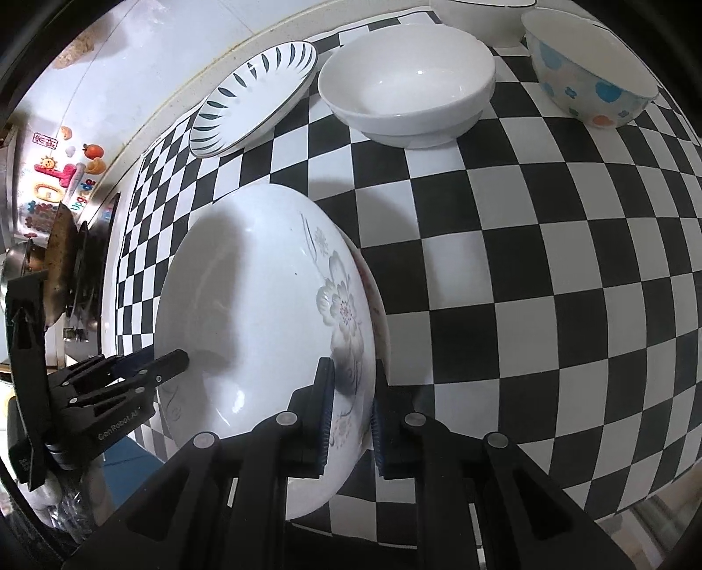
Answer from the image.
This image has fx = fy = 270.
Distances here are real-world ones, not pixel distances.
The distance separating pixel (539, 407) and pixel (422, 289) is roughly 10cm.
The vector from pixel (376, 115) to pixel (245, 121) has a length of 21cm.
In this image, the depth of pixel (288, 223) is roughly 14cm.
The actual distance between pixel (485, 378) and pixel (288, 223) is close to 14cm.
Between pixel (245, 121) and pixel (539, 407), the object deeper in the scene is pixel (245, 121).
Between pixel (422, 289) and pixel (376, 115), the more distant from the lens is pixel (422, 289).
